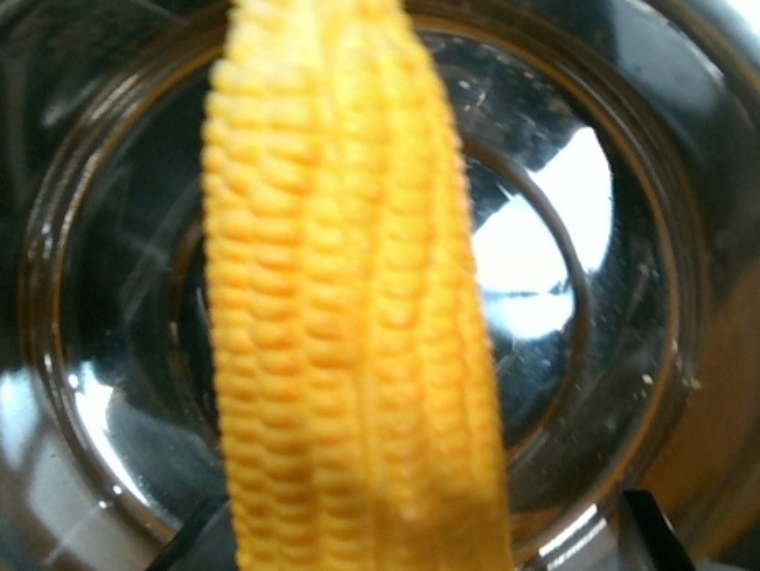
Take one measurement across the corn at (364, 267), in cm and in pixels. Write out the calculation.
True span ≈ 4.8 cm
Endpoints: (209, 285), (471, 256)
Apparent span = √((471 - 209)² + (285 - 256)²) = 264 px
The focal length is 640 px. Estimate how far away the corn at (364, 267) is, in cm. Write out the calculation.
Depth = focal length · true span / apparent span = 640 · 4.8 / 264 = 11.6 cm
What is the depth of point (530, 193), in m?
0.205
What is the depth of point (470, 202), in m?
0.209
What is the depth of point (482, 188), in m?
0.209
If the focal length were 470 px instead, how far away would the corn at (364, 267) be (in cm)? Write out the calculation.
Depth = focal length · true span / apparent span = 470 · 4.8 / 264 = 8.5 cm
